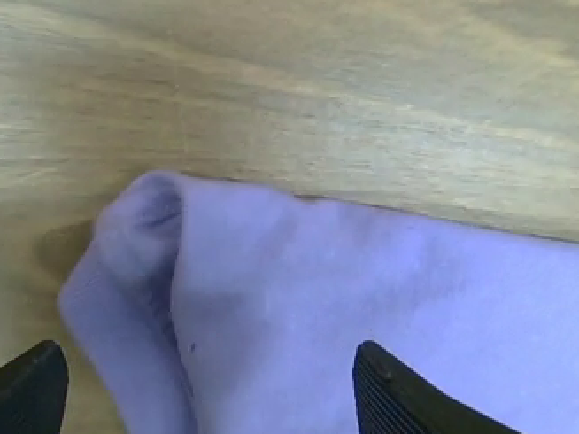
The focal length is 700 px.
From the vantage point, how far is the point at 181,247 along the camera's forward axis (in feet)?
0.552

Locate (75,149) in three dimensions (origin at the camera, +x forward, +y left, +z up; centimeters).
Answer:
(16.7, 5.2, 1.6)

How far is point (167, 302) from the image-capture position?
174mm

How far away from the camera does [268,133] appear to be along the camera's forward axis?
0.588 feet

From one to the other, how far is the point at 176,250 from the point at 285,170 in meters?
0.035

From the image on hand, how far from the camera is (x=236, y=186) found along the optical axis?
0.171 metres

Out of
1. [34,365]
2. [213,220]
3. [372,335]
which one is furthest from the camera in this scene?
[372,335]

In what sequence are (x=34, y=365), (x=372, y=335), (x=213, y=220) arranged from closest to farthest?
(x=34, y=365) → (x=213, y=220) → (x=372, y=335)

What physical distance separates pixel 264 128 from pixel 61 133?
0.051 m

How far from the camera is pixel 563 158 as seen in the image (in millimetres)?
202

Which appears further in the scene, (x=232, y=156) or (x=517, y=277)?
(x=517, y=277)

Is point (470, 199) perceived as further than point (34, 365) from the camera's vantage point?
Yes

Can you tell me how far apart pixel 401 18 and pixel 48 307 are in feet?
0.382

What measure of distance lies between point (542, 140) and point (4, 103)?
0.468 feet

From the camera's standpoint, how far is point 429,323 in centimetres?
19.8

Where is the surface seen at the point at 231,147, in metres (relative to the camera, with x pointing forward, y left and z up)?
(0.177, 0.015, 0.017)

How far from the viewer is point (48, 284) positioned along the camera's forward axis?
0.558ft

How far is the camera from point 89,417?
178 millimetres

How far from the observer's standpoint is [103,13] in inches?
6.48

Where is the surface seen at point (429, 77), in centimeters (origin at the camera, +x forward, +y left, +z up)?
(18.8, -3.6, 3.6)

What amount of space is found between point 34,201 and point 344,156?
0.262ft

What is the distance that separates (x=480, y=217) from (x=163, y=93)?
93 millimetres

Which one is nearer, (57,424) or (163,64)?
(57,424)
